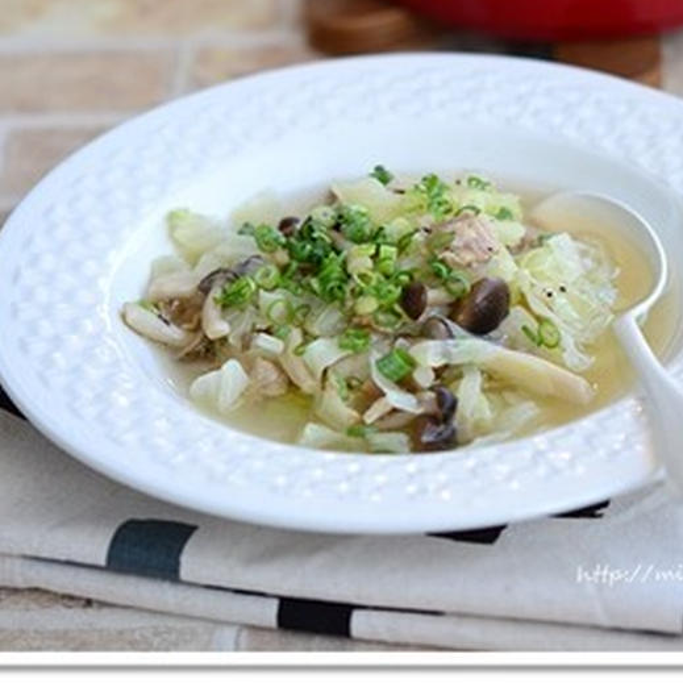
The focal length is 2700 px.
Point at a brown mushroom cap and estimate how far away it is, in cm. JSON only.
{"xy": [483, 305], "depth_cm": 82.8}
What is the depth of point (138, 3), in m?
1.179
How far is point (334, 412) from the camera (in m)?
0.815
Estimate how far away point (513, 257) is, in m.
0.868
